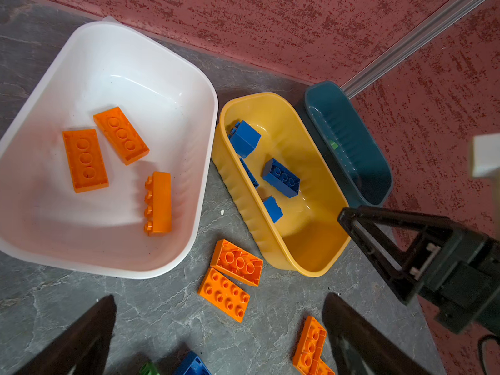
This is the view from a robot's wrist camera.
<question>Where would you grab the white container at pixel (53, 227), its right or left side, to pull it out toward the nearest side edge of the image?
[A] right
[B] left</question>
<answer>[B] left</answer>
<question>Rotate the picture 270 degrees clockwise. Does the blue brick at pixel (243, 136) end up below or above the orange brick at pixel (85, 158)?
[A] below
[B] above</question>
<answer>[B] above</answer>
